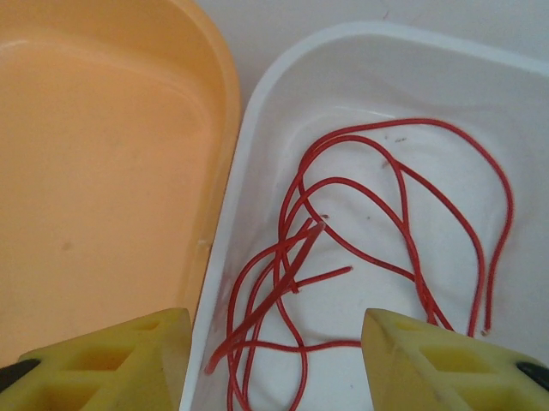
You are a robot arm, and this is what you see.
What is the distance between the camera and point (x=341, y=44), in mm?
129 millimetres
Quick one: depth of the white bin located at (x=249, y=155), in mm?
127 millimetres
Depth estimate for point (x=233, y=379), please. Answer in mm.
184 millimetres
